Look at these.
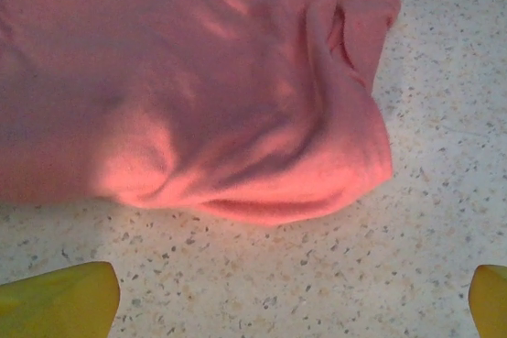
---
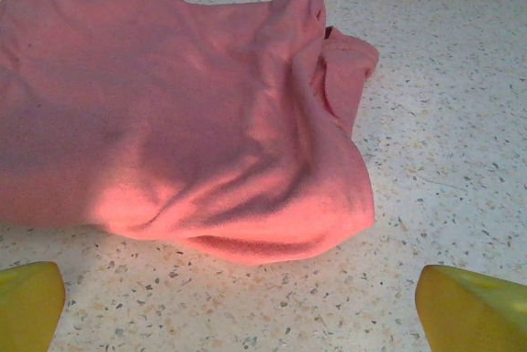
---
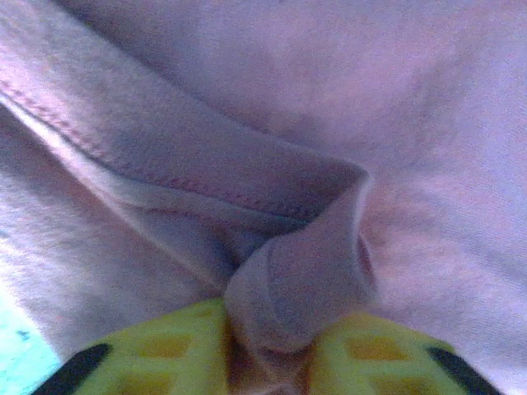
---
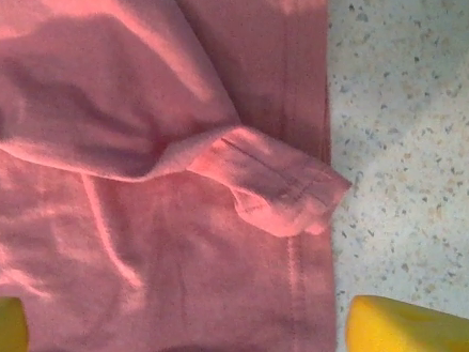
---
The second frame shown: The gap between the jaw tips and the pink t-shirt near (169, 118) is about 0.120 m.
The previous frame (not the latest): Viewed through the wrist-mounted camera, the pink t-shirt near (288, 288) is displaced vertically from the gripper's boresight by 0.024 m up.
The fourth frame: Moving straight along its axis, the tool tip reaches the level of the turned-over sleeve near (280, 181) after 0.091 m.
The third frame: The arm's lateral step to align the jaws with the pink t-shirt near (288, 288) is 0.004 m right.
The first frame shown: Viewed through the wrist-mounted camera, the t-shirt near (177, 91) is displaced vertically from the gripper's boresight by 0.021 m up.
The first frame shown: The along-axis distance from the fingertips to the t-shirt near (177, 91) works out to 0.103 m.
